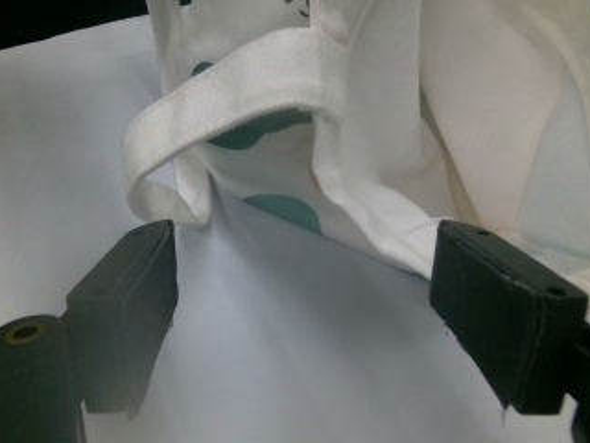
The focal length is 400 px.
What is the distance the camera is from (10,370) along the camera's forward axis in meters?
0.054

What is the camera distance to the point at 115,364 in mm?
66

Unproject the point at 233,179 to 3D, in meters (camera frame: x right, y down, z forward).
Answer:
(-0.041, -0.027, 0.263)

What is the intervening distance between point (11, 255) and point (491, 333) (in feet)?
0.902

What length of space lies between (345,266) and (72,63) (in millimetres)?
318

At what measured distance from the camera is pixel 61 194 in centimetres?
27.3

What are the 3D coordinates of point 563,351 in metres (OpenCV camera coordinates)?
(0.044, 0.022, 0.069)

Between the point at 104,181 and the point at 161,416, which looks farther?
the point at 104,181

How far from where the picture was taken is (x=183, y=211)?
0.235 m

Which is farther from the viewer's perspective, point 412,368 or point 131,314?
point 412,368

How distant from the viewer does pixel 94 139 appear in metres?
0.304

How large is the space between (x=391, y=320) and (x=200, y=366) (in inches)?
4.19

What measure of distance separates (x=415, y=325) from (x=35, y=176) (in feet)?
0.915

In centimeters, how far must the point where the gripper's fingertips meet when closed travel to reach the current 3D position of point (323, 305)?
12.3

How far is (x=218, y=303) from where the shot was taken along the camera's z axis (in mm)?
229

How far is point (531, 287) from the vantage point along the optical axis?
0.070 metres

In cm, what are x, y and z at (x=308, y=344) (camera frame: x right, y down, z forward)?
(0.7, 6.6, 21.6)

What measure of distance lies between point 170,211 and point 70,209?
94 mm

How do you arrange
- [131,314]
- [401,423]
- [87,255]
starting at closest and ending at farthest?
1. [131,314]
2. [401,423]
3. [87,255]

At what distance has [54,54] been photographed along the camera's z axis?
0.369 m

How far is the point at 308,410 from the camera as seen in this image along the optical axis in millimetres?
197

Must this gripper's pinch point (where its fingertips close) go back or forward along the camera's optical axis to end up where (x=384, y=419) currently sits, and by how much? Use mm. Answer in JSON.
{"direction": "forward", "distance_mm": 82}

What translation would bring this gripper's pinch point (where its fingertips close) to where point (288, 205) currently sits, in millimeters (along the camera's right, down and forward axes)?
(-6, -16, 141)

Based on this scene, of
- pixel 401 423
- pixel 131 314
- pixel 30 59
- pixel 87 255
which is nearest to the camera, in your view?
pixel 131 314

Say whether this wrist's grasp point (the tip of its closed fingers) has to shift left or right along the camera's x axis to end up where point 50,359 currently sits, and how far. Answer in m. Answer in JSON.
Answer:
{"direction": "left", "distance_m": 0.038}

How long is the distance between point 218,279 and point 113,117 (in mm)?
178

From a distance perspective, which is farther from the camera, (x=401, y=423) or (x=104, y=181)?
(x=104, y=181)
